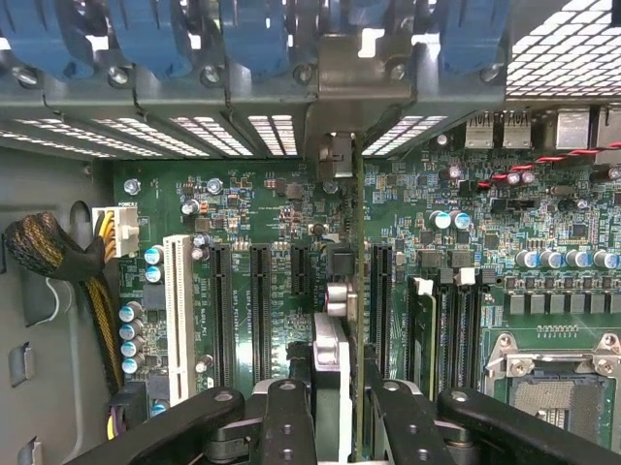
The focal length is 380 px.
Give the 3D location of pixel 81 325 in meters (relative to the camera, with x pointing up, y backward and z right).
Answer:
(-0.041, -0.178, -0.107)

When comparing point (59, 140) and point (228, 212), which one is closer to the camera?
point (59, 140)

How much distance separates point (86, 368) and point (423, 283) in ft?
0.545

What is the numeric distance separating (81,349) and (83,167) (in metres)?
0.086

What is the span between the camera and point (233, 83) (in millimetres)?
84

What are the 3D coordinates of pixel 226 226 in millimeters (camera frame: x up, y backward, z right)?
(6, -195, -42)

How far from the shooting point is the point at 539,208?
0.611 feet

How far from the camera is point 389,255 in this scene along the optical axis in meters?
0.190

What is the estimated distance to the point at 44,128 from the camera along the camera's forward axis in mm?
107

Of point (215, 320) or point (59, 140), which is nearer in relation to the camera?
point (59, 140)

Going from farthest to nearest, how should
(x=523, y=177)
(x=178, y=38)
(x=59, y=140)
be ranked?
(x=523, y=177)
(x=59, y=140)
(x=178, y=38)

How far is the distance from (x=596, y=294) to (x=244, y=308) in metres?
0.183

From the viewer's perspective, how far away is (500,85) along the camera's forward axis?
0.279 feet

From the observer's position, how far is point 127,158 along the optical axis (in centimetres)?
18.6

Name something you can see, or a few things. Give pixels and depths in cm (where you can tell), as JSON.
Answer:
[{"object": "bare processor socket", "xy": [553, 387], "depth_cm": 20.2}, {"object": "gpu", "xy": [335, 349]}, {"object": "blue clips", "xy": [145, 34], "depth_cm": 7.0}]

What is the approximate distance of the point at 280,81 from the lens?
84 millimetres

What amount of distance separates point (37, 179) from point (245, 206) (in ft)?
0.288

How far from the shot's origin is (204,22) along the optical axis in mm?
79
